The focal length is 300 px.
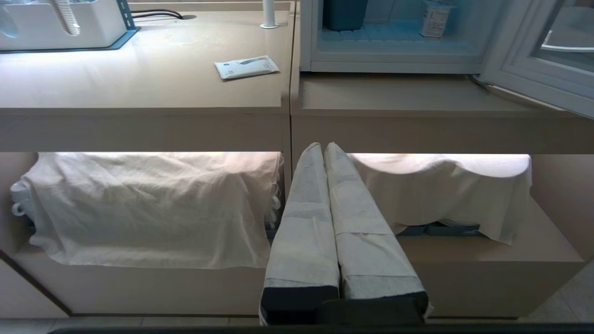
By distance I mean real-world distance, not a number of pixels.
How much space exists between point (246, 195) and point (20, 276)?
2.406ft

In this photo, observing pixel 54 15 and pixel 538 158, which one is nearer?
pixel 54 15

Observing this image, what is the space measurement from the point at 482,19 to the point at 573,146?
29.7cm

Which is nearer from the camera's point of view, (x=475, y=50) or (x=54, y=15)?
(x=475, y=50)

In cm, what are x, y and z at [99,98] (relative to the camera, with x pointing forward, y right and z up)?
(55.2, -36.1, 13.5)

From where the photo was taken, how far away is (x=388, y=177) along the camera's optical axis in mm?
786

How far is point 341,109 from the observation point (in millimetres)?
526

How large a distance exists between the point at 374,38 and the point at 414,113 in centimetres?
20.9

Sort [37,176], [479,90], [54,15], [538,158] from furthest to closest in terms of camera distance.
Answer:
[538,158] > [37,176] > [54,15] > [479,90]

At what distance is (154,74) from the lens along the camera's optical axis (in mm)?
631

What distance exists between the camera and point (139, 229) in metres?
0.870

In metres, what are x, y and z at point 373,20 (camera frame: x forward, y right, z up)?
(0.723, 0.183, 0.363)

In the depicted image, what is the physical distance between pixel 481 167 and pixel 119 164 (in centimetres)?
99.9

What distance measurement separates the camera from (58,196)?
84.7cm

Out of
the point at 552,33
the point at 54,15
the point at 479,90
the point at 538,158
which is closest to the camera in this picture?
the point at 552,33

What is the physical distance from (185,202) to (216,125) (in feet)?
1.189

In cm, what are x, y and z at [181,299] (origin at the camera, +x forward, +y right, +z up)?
(102.0, -39.0, -43.2)

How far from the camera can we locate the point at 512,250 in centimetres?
88.1

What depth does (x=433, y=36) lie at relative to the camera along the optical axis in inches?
24.95

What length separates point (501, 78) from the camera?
53.5cm

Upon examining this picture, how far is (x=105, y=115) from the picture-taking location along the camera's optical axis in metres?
0.535

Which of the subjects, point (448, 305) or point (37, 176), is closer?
point (37, 176)

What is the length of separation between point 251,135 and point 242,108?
60 mm
